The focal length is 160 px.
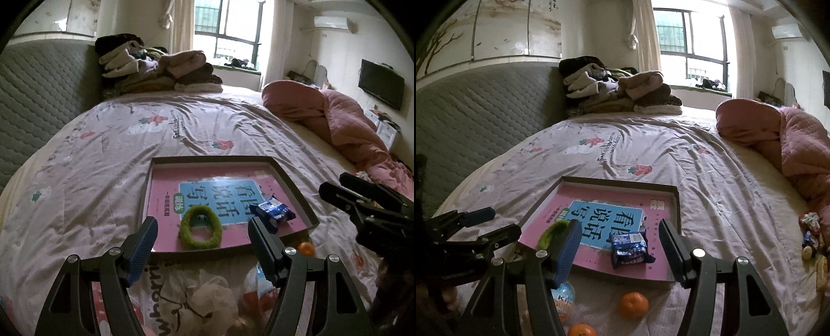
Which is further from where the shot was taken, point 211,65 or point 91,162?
point 211,65

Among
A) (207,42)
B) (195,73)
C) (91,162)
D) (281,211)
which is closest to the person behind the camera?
(281,211)

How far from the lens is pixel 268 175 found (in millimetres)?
369

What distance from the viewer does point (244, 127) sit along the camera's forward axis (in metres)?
0.581

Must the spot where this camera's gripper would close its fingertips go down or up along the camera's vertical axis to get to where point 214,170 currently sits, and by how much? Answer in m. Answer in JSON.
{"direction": "up", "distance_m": 0.049}

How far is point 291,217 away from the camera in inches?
10.00

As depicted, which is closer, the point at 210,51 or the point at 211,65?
the point at 211,65

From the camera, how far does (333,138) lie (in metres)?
0.526

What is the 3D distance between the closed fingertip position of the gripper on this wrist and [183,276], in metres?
0.096

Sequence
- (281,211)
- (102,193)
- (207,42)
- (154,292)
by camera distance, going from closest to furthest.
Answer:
(154,292) → (281,211) → (102,193) → (207,42)

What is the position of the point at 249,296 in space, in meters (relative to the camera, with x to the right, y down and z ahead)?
(0.049, 0.131, 0.135)

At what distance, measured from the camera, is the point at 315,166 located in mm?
429

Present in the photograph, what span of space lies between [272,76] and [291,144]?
2619 mm

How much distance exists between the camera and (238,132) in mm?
546

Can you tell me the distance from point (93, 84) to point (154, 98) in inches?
22.97

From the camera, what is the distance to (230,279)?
18.5 centimetres

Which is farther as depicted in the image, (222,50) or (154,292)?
(222,50)

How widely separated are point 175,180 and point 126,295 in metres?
0.290

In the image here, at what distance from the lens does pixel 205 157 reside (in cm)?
37.0

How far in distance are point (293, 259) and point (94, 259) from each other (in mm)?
109

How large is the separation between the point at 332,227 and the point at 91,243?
471mm

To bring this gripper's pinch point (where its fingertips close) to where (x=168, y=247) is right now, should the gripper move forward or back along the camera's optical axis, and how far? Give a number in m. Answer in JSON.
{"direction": "forward", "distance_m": 0.084}

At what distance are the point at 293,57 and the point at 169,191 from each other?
349.4cm

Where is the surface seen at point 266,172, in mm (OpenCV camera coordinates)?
(155, -12, 378)

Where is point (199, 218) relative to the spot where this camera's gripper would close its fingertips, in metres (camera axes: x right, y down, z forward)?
(-0.009, 0.034, 0.132)

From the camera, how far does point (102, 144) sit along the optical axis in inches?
16.32

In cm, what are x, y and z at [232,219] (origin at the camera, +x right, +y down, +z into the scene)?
(4.8, 7.2, 26.5)
